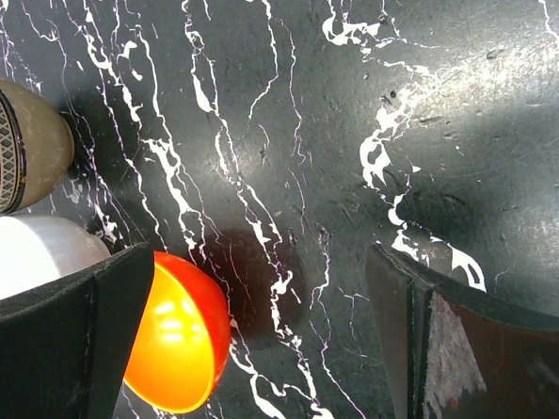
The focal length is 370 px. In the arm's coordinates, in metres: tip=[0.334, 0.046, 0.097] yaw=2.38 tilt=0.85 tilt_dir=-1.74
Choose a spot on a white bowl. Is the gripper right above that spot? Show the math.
White bowl: pixel (34, 251)
Where the gripper would land: (336, 212)
Gap right in the picture ≈ -0.213 m
Gap up in the picture ≈ -0.044 m
Picture right, in the arm's axes = (cos(yaw), sin(yaw)) = (cos(2.38), sin(2.38)) = (-0.724, 0.690)
Picture up, in the arm's axes = (-sin(yaw), cos(yaw)) = (-0.690, -0.724)
Move = gap right × picture right + gap up × picture up = -0.213 × (-0.724, 0.690) + (-0.044) × (-0.690, -0.724) = (0.185, -0.115) m
Goal = tip + move = (0.334, 0.046) + (0.185, -0.115) = (0.519, -0.069) m
Length of the move = √(0.185² + (-0.115)²) = 0.218 m
Lined up (within 0.02 m)? 0.218 ≥ 0.02, so no
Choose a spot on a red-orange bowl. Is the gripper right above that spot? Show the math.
Red-orange bowl: pixel (180, 341)
Where the gripper would land: (336, 212)
Gap right in the picture ≈ -0.114 m
Gap up in the picture ≈ -0.111 m
Picture right, in the arm's axes = (cos(yaw), sin(yaw)) = (cos(2.38), sin(2.38)) = (-0.724, 0.690)
Picture up, in the arm's axes = (-sin(yaw), cos(yaw)) = (-0.690, -0.724)
Move = gap right × picture right + gap up × picture up = -0.114 × (-0.724, 0.690) + (-0.111) × (-0.690, -0.724) = (0.159, 0.002) m
Goal = tip + move = (0.334, 0.046) + (0.159, 0.002) = (0.493, 0.048) m
Length of the move = √(0.159² + 0.002²) = 0.159 m
Lined up (within 0.02 m)? 0.159 ≥ 0.02, so no
